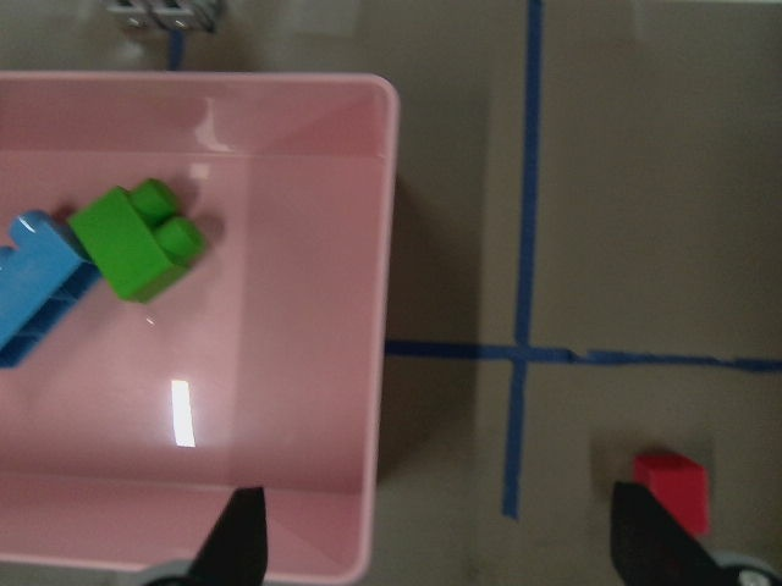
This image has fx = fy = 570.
**Question:** Is the green block at <142, 244> small enough across to fit a 3.2 cm opening? Yes or no?
**Answer:** no

**Question:** The green block at <142, 244> is how far from the camera (centimeters)? Leave out the unit.
**Answer:** 34.5

